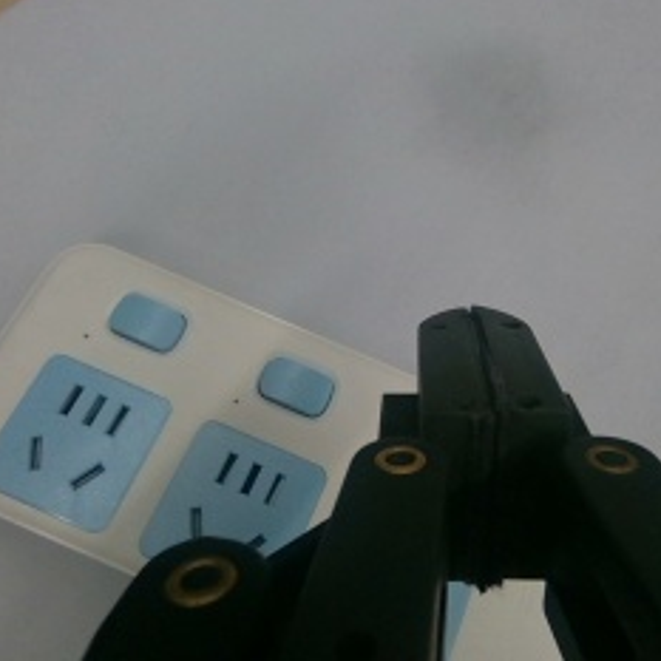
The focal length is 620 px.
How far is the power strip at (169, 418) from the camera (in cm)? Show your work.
Real span ≈ 6.9 cm
Endpoints: (107, 564), (222, 295)
Apparent span = sqrt((222 - 107)^2 + (564 - 295)^2) = 293 px
Distance from the camera = focal length * real span / apparent span = 620 * 6.9 / 293 = 14.6 cm
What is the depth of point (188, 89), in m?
0.218
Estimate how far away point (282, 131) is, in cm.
21.7
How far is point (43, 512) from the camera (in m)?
0.142
